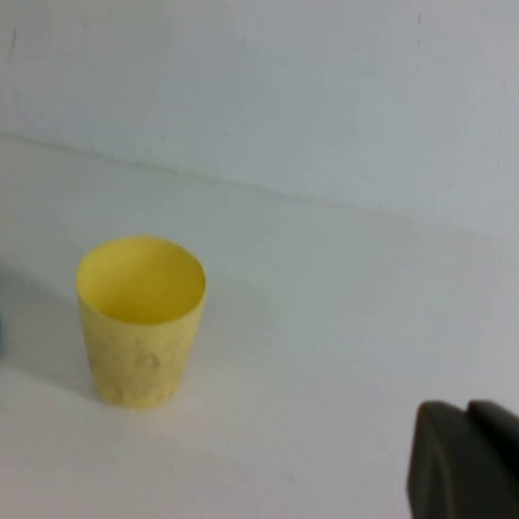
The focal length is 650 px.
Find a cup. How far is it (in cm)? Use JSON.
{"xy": [140, 283], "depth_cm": 41.4}
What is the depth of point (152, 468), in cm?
38.2
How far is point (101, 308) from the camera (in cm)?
40.2
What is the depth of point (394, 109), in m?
0.536
